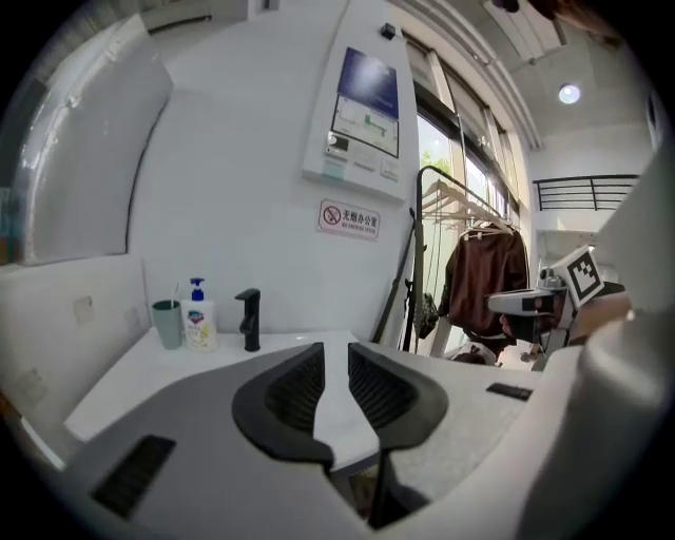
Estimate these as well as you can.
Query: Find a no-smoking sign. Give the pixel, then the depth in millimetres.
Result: x=348, y=218, 579 mm
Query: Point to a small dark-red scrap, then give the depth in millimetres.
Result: I don't see any small dark-red scrap in this image.
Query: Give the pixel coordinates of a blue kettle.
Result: I can't see the blue kettle here.
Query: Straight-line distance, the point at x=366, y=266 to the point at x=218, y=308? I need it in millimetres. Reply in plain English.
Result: distance from the point at x=366, y=266 to the point at x=218, y=308 is roughly 554 mm
